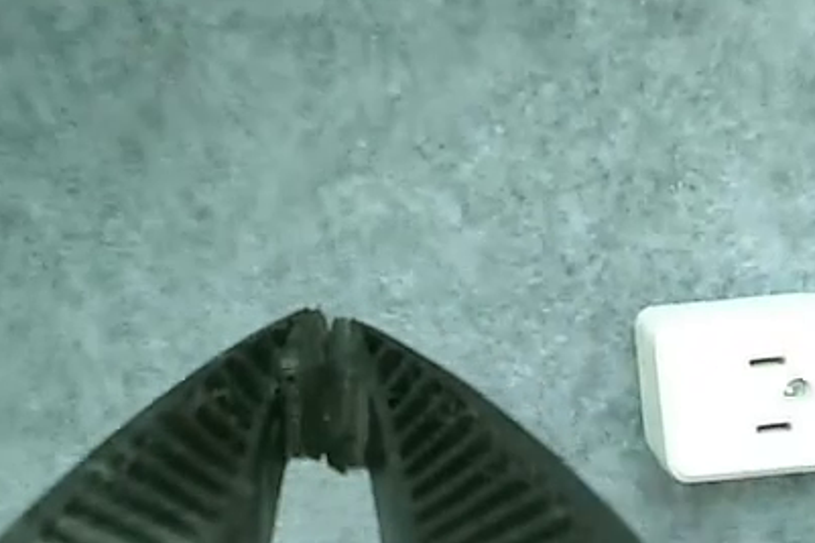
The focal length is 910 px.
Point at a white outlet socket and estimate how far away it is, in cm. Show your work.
Position in the image: (781, 385)
Edges: (794, 295), (810, 471)
Size in pixels = √((810 - 794)² + (471 - 295)²) = 177 px
Real size ≈ 3.2 cm
Depth = focal length × real size / size in pixels = 910 × 3.2 / 177 = 16.5 cm
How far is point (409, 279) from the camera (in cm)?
19.0
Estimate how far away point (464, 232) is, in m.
0.19
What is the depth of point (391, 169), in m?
0.19
